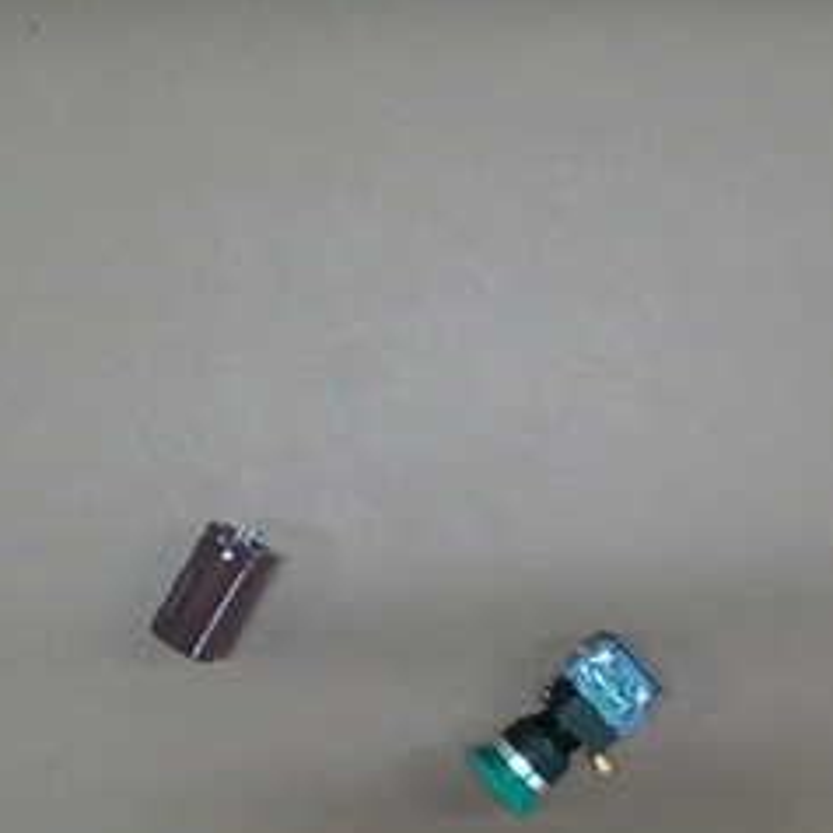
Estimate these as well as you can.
In the camera's view, should the gripper head right or left to get from the green button located at x=554, y=736 to the small maroon cylinder located at x=215, y=593?
left
Were this image turned on its side clockwise, would the green button located at x=554, y=736 be shown below or above the small maroon cylinder located at x=215, y=593?
below
Suppose the photo is turned upside down. Does the small maroon cylinder located at x=215, y=593 end up nearer the bottom than the green button located at x=554, y=736?
yes
